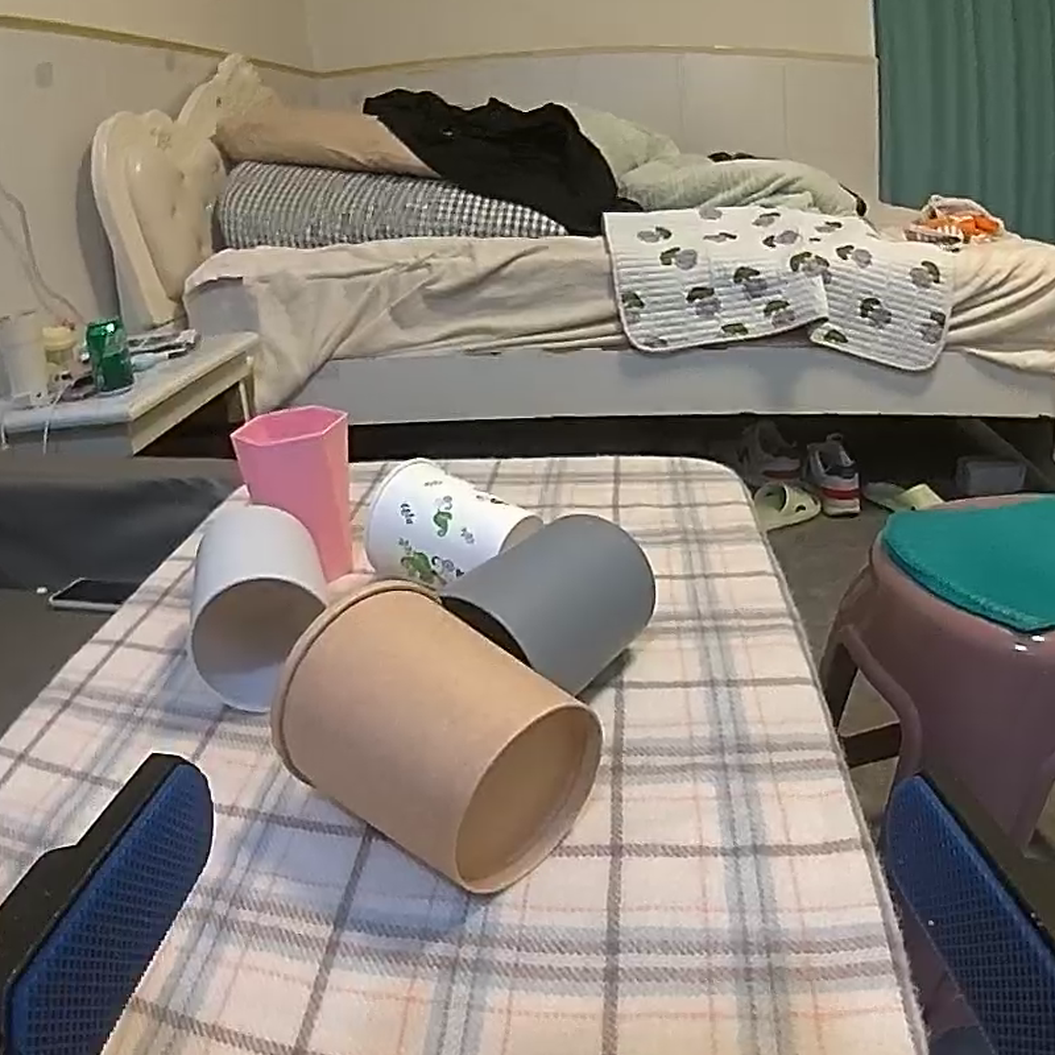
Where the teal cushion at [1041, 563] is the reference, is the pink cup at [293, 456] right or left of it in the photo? Left.
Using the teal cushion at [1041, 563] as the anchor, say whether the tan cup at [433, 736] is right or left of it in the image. Left.
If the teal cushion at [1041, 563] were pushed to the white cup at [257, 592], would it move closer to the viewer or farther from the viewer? Closer.
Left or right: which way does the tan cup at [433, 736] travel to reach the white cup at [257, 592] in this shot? Left.
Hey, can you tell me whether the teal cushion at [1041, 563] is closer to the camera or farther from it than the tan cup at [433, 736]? Farther.
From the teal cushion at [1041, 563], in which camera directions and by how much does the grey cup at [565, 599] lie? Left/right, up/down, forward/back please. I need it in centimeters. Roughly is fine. 36 cm to the left; 0 cm down; 19 cm back.
